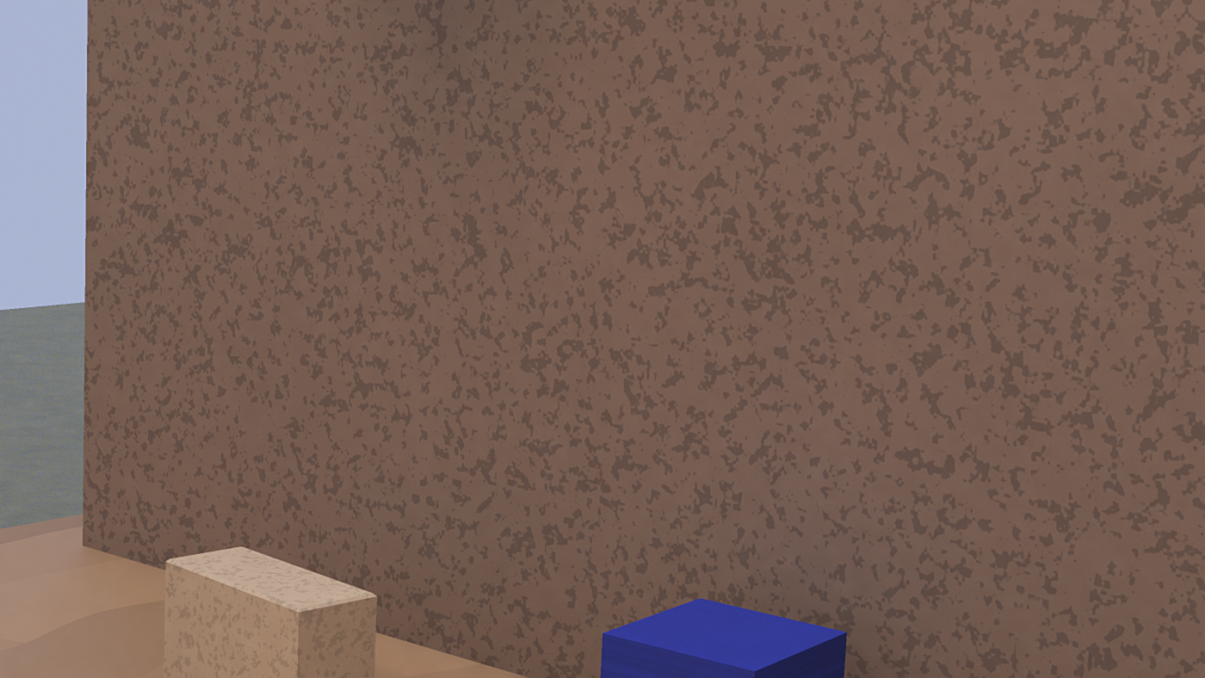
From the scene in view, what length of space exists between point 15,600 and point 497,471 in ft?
0.548

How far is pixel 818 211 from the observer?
55.3 cm

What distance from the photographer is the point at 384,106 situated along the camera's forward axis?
2.111 feet

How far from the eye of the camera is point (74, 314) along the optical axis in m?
5.604

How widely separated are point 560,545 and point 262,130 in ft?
0.541

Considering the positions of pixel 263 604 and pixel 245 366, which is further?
pixel 245 366

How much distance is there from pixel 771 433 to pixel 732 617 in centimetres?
5.2

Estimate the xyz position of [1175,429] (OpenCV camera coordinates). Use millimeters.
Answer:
(130, 21, 500)

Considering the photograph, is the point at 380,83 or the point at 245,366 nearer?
the point at 380,83

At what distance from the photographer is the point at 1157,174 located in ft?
1.629

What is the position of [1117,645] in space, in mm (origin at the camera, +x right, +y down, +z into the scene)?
(121, 72, 514)

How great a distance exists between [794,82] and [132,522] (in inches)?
11.81

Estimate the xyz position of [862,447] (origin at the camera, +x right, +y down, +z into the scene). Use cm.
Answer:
(6.6, 2.7, 55.2)

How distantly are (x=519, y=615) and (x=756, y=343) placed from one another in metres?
0.117

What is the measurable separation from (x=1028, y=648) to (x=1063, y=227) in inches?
4.01

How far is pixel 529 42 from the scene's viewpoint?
60.7cm

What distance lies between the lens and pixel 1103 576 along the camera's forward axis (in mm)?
514

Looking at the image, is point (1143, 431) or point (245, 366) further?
point (245, 366)

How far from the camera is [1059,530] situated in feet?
1.707

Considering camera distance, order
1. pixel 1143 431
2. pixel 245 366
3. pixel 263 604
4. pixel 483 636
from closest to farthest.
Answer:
1. pixel 1143 431
2. pixel 263 604
3. pixel 483 636
4. pixel 245 366

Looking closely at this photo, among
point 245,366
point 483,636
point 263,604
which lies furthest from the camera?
point 245,366

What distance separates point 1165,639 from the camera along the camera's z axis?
50.6 cm

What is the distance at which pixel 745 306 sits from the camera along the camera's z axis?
57.0 centimetres
